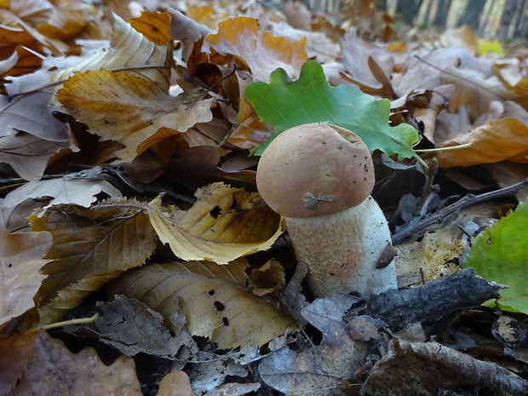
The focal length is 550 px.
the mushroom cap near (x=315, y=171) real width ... 4.7 cm
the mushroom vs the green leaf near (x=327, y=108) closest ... The mushroom
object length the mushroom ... 7.7 cm
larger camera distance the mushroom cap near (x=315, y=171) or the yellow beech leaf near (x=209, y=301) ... The yellow beech leaf
